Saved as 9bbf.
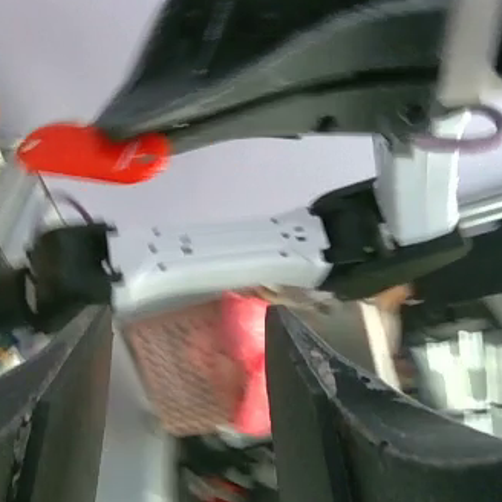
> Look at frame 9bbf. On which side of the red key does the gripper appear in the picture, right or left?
Right
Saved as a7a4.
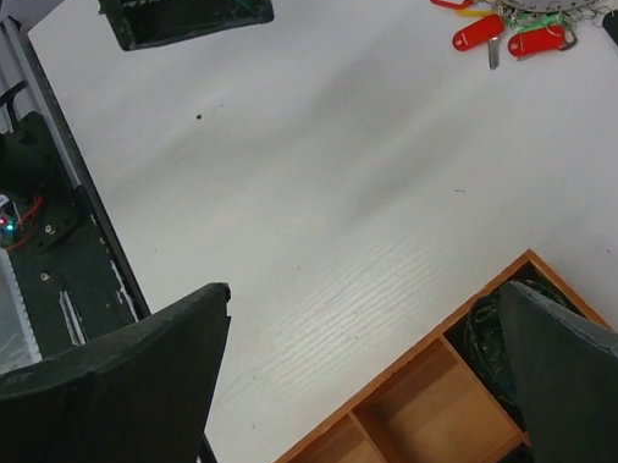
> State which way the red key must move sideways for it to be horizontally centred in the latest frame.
Left
